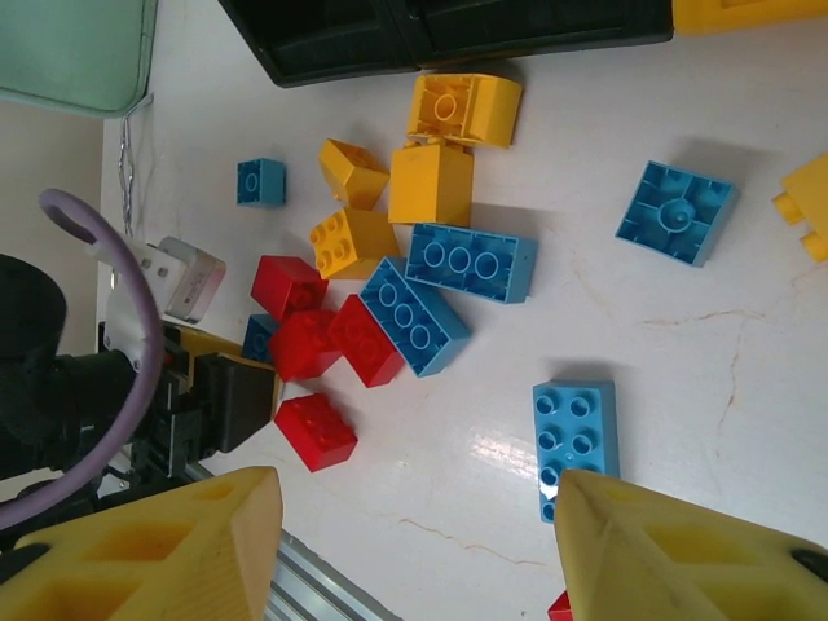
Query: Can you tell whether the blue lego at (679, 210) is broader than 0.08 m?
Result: No.
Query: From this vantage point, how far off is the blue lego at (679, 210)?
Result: Roughly 0.195 m.
